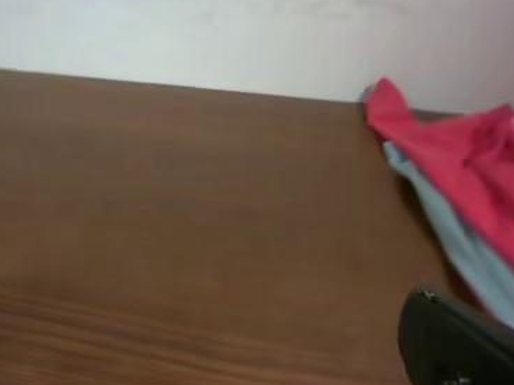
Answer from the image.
Input: To push the grey-blue garment at [510, 300] off the farther of the photo's left and right edges, which side of it do I poke, left or right?
[A] right
[B] left
Output: [A] right
Input: In a left-to-right scan of the image, is the grey-blue garment at [510, 300] met before or after the midpoint?
[A] before
[B] after
Output: [B] after
